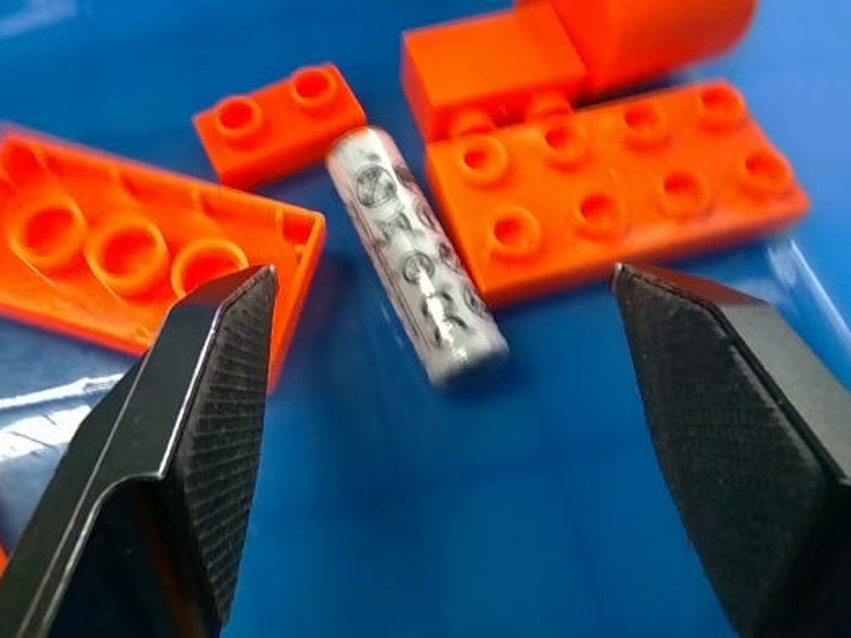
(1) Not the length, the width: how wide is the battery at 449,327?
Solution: 0.014 m.
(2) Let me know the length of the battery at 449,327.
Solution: 0.053 m.
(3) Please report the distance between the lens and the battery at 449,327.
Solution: 0.109 m.
